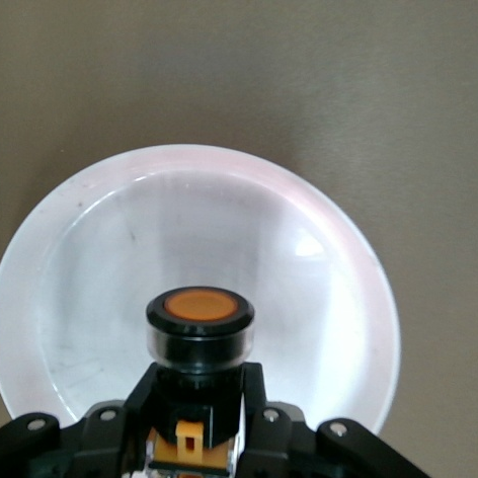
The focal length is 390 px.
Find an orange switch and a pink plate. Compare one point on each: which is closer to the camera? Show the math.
Orange switch: at (201, 315), depth ≈ 13.1 cm
Pink plate: at (108, 262), depth ≈ 18.5 cm
Compare the depths: 13.1 < 18.5
Closer to the camera: orange switch
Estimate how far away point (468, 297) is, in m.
0.183
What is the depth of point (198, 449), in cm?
12.6
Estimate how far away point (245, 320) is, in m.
0.129
